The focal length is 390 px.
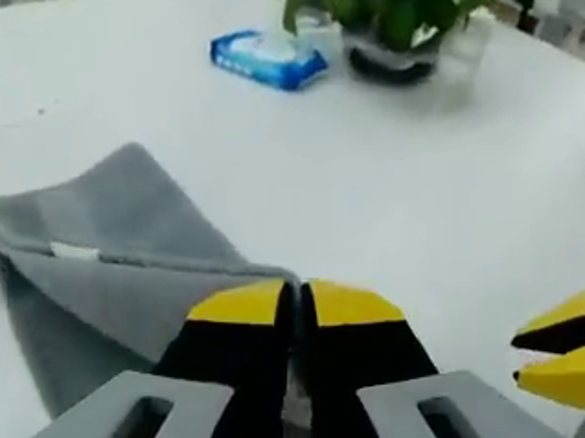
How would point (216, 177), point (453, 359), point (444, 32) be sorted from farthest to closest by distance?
point (444, 32)
point (216, 177)
point (453, 359)

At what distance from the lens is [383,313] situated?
0.321ft

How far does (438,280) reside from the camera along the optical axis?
1.072 ft

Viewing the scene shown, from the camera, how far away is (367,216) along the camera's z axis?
377 mm

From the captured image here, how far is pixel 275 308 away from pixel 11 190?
1.108ft

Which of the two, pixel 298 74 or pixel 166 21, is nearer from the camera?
pixel 298 74

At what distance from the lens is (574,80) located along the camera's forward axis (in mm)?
945

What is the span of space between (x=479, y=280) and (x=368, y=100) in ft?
1.128

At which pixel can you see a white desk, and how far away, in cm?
[457, 168], 46.4 cm

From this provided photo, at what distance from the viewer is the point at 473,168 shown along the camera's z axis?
0.468 metres

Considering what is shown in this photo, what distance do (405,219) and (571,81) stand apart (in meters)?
0.979

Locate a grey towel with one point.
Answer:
(116, 260)

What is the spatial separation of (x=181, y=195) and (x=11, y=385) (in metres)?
0.213

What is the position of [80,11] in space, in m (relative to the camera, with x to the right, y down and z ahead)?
(-0.491, -0.440, 0.700)

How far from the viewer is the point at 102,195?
0.309 meters

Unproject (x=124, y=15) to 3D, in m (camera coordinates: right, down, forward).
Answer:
(-0.373, -0.423, 0.709)

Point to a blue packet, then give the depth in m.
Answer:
(269,57), 0.546 m

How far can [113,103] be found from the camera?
44.8 cm

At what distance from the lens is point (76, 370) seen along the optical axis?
0.209 meters

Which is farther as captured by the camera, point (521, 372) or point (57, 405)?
point (57, 405)
